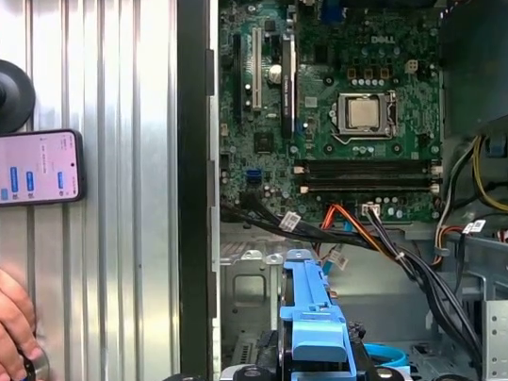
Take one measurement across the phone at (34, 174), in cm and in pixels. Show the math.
Real size ≈ 7.8 cm
Opposite edges: (32, 132), (36, 204)
Size in the image = √((36 - 32)² + (204 - 132)²) = 72 px
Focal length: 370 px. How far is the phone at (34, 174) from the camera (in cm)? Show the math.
Depth = focal length · real size / size in the image = 370 · 7.8 / 72 = 40.1 cm
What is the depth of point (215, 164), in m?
0.255
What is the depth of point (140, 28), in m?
0.418
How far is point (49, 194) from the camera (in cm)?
40.2
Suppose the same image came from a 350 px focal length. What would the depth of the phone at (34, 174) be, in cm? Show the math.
Depth = focal length · real size / size in the image = 350 · 7.8 / 72 = 37.9 cm
